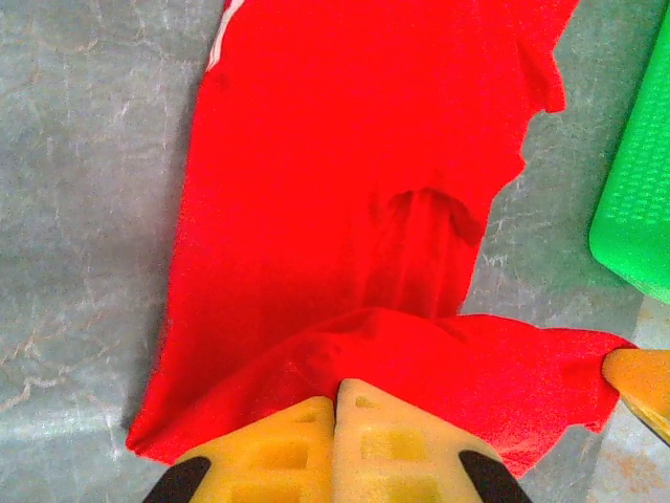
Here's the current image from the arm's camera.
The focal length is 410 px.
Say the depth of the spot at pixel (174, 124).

Approximately 18.1 cm.

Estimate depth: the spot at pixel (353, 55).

Roughly 21.3 cm from the viewpoint.

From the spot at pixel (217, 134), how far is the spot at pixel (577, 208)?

I get 35.9 cm.

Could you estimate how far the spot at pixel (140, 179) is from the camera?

Looks like 17.8 cm.

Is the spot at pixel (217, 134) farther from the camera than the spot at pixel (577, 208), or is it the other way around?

That would be the spot at pixel (577, 208).

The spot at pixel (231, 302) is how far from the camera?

Around 20.3 cm.

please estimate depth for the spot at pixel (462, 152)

Close to 25.8 cm.

